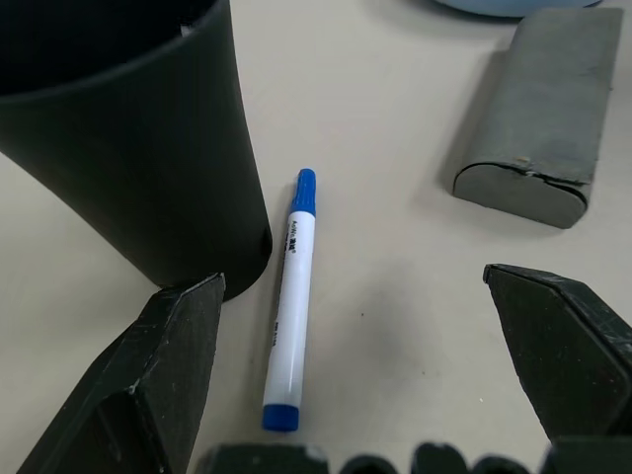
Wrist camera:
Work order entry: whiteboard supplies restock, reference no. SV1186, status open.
what's the real distance the spot at (x=546, y=27) to the spot at (x=439, y=161)
(Unit: centimeters)
10.3 centimetres

Using depth, how far is the blue cap at (x=304, y=194) from the spot at (x=204, y=377), in centimeters?
10.8 centimetres

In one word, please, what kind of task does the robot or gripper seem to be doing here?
Grasping

Give me the range from the camera to the blue cap at (x=304, y=194). (Unit: centimeters)
17.8 centimetres

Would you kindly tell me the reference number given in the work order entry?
Reference no. SV1186

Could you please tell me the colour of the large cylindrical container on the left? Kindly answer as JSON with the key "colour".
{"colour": "black"}

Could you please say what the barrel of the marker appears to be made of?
Plastic, it seems

